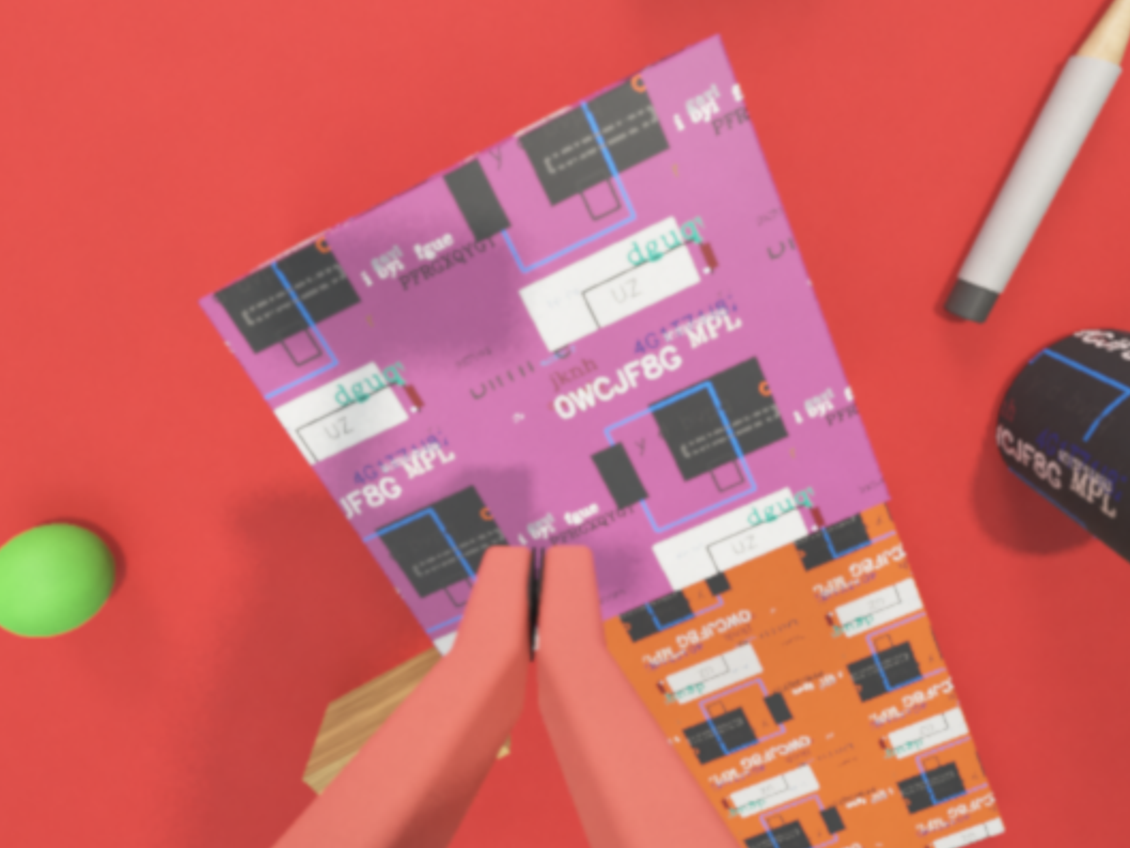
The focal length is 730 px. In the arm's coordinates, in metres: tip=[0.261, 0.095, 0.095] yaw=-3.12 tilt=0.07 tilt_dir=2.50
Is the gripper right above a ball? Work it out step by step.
Ball: pixel (48, 579)
Where the gripper would land: (539, 419)
Offset right in the picture: about -0.186 m
Offset up in the picture: about -0.074 m
Picture right, in the arm's axes = (cos(yaw), sin(yaw)) = (cos(-3.12), sin(-3.12)) = (-1.000, -0.022)
Picture up, in the arm's axes = (-sin(yaw), cos(yaw)) = (0.022, -1.000)
Move = offset right * picture right + offset up * picture up = -0.186 * (-1.000, -0.022) + (-0.074) * (0.022, -1.000) = (0.184, 0.078) m
Target = tip + move = (0.261, 0.095) + (0.184, 0.078) = (0.445, 0.173) m
Length of the move = sqrt(0.184^2 + 0.078^2) = 0.200 m
Lined up (within 0.02 m)? 0.200 >= 0.02, so no
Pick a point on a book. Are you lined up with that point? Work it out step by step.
Book: pixel (814, 708)
Where the gripper would land: (539, 419)
Offset right in the picture: about 0.122 m
Offset up in the picture: about -0.180 m
Picture right, in the arm's axes = (cos(yaw), sin(yaw)) = (cos(-3.12), sin(-3.12)) = (-1.000, -0.022)
Picture up, in the arm's axes = (-sin(yaw), cos(yaw)) = (0.022, -1.000)
Move = offset right * picture right + offset up * picture up = 0.122 * (-1.000, -0.022) + (-0.180) * (0.022, -1.000) = (-0.126, 0.177) m
Target = tip + move = (0.261, 0.095) + (-0.126, 0.177) = (0.135, 0.272) m
Length of the move = sqrt((-0.126)^2 + 0.177^2) = 0.217 m
Lined up (within 0.02 m)? 0.217 >= 0.02, so no
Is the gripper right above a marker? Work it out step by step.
Marker: pixel (1047, 154)
Where the gripper would land: (539, 419)
Offset right in the picture: about 0.181 m
Offset up in the picture: about 0.067 m
Picture right, in the arm's axes = (cos(yaw), sin(yaw)) = (cos(-3.12), sin(-3.12)) = (-1.000, -0.022)
Picture up, in the arm's axes = (-sin(yaw), cos(yaw)) = (0.022, -1.000)
Move = offset right * picture right + offset up * picture up = 0.181 * (-1.000, -0.022) + 0.067 * (0.022, -1.000) = (-0.180, -0.071) m
Target = tip + move = (0.261, 0.095) + (-0.180, -0.071) = (0.081, 0.024) m
Length of the move = sqrt((-0.180)^2 + (-0.071)^2) = 0.193 m
Lined up (within 0.02 m)? 0.193 >= 0.02, so no
